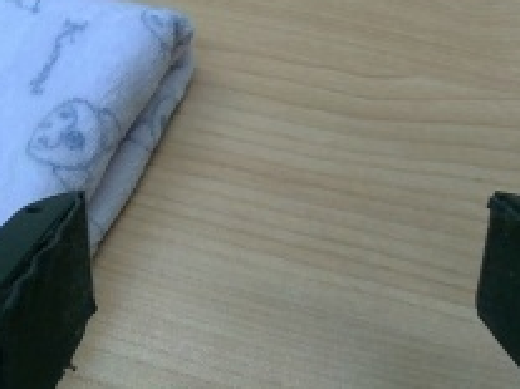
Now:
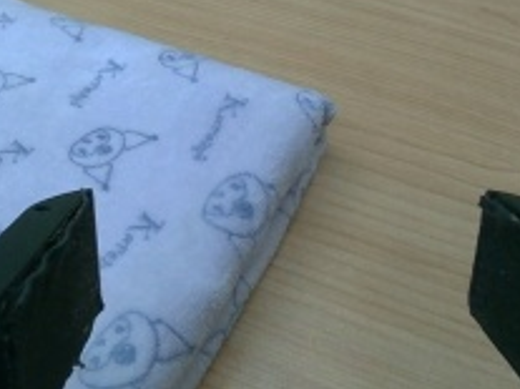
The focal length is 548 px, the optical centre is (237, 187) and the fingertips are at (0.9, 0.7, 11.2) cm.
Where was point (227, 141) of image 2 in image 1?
[63, 69]
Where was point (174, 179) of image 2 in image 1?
[9, 118]
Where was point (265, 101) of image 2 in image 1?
[105, 22]
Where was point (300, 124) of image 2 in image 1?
[143, 42]
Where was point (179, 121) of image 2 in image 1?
[18, 56]
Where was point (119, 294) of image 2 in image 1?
out of view
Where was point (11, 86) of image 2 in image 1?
out of view
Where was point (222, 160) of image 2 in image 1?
[56, 90]
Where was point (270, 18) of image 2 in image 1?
out of view
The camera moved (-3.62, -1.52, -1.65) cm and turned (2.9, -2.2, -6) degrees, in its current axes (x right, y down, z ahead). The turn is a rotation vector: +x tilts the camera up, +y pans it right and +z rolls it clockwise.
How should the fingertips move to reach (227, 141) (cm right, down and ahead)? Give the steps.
In image 1: (63, 69)
Lens distortion: small
With the camera's turn undone = (63, 69) rotated by (-2.9, 2.2, 6) degrees = (99, 83)
Parallax in x = 99 - 227 = -128 px
Pixels from centre = 99 - 237 = -138 px
Depth = (focal length × move right - pixels from centre × move ahead) / parallax = (548 × (-3.62) - (-138) × (-1.65)) / (-128) = (-1983.76 - 227.7) / (-128) = -2211.46 / (-128) = 17.3 cm
Right of the camera = (x - centre x) × depth / focal length = (227 - 237) × 17.3 / 548 = -0.3 cm
Down from the camera = (y - centre y) × depth / focal length = (141 - 187) × 17.3 / 548 = -1.5 cm
From the fingertips = (right, down, depth) - fingertips = (-0.3, -1.5, 17.3) - (0.9, 0.7, 11.2) = (-1.2, -2.2, 6.1) cm
Between the fingers? no
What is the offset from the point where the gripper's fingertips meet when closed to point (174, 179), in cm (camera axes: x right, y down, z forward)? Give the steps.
In image 1: (9, 118)
Lens distortion: small
With the camera's turn undone = (9, 118) rotated by (-2.9, 2.2, 6) degrees = (41, 125)
Parallax in x = 41 - 174 = -133 px
Pixels from centre = 41 - 237 = -196 px
Depth = (focal length × move right - pixels from centre × move ahead) / parallax = (548 × (-3.62) - (-196) × (-1.65)) / (-133) = (-1983.76 - 323.4) / (-133) = -2307.16 / (-133) = 17.3 cm
Right of the camera = (x - centre x) × depth / focal length = (174 - 237) × 17.3 / 548 = -2.0 cm
Down from the camera = (y - centre y) × depth / focal length = (179 - 187) × 17.3 / 548 = -0.3 cm
From the fingertips = (right, down, depth) - fingertips = (-2.0, -0.3, 17.3) - (0.9, 0.7, 11.2) = (-2.9, -1.0, 6.1) cm
Between the fingers? no
